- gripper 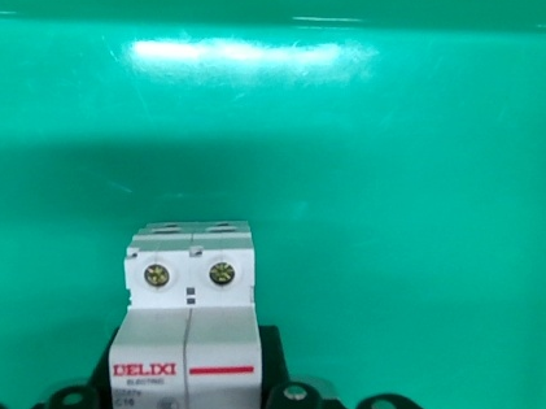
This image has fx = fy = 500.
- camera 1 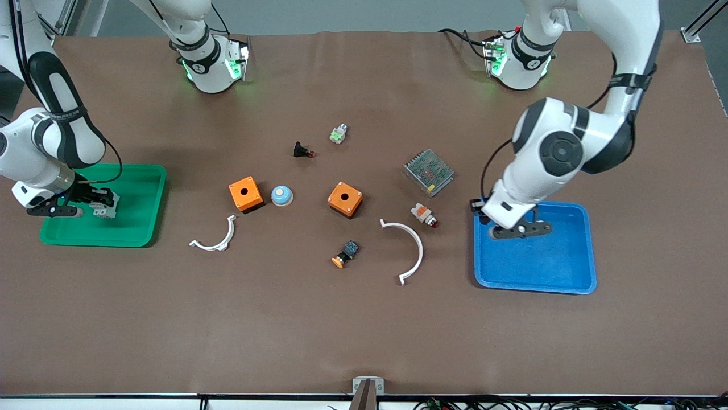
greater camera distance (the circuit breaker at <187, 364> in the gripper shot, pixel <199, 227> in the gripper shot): Pixel <199, 227> in the gripper shot.
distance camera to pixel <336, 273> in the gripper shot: 18.7 cm.
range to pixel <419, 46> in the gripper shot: 17.3 cm.
